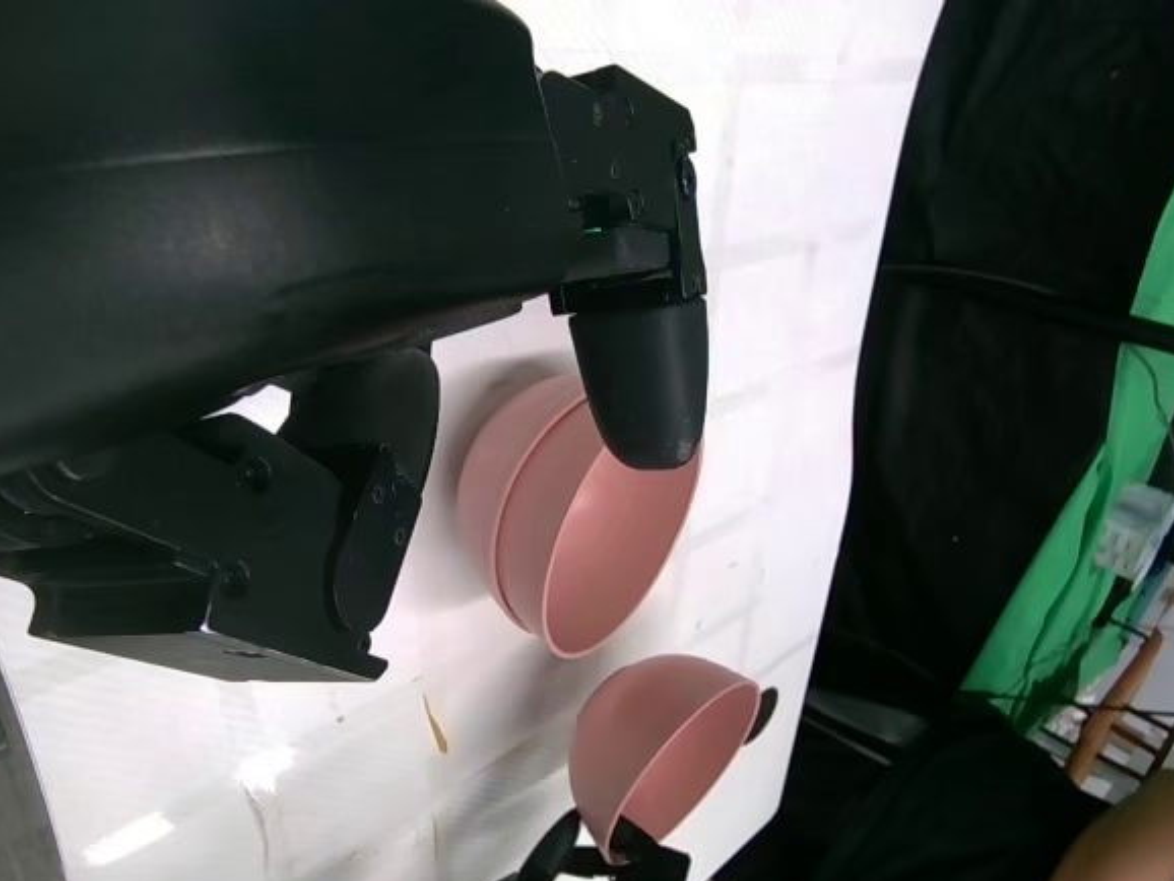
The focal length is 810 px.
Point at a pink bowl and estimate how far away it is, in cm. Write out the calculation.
Position in the image: (665, 725)
Edges: (584, 822), (716, 664)
Span in the image = √((716 - 584)² + (822 - 664)²) = 206 px
Physical span ≈ 10.7 cm
Depth = focal length × physical span / span in the image = 810 × 10.7 / 206 = 42.1 cm
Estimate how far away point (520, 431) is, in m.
0.313
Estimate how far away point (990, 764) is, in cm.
91.6
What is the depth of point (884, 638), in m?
1.063
